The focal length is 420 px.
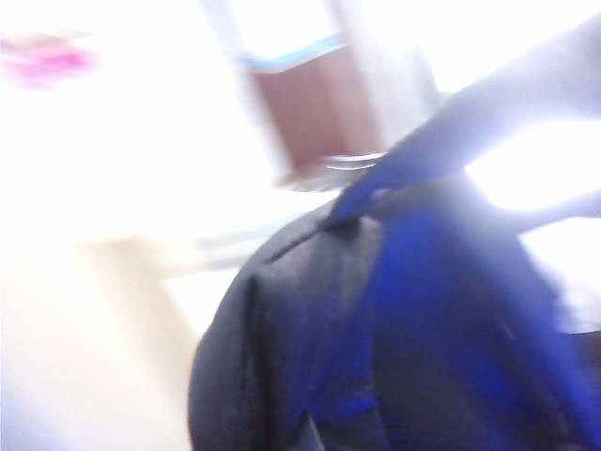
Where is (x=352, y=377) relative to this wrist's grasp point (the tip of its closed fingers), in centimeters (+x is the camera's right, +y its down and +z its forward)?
(2.0, -0.3, 0.5)

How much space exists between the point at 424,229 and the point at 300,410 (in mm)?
60

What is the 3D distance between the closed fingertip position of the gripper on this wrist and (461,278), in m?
0.066

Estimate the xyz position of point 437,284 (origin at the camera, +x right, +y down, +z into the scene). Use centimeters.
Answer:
(3.7, 1.7, 12.3)

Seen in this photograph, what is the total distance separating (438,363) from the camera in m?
0.122

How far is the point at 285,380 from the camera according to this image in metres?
0.083

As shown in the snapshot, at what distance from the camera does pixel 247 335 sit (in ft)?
0.268

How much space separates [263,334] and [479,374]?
3.11 inches

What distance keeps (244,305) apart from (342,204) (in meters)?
0.034

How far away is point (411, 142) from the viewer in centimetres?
10.3

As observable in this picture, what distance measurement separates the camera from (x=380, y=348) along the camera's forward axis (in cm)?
11.5

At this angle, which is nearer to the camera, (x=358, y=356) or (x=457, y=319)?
(x=358, y=356)

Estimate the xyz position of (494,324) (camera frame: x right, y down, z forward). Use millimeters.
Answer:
(57, 30, 131)

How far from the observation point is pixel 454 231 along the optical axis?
0.399 feet

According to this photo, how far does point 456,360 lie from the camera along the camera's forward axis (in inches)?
4.93

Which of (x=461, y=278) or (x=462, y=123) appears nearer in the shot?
(x=462, y=123)

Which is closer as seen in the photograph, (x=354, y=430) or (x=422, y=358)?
(x=354, y=430)

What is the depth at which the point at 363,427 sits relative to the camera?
100 mm

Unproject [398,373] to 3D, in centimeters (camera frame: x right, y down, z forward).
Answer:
(2.4, 4.0, 11.6)

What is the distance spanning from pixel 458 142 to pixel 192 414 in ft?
0.272

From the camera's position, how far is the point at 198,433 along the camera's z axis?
7.9 cm
